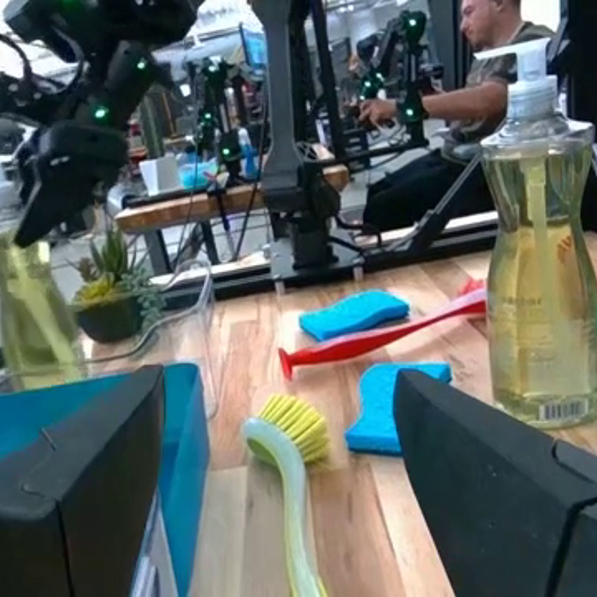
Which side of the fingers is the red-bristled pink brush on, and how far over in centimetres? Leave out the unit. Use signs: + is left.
-10.6
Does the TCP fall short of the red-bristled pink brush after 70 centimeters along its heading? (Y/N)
N.
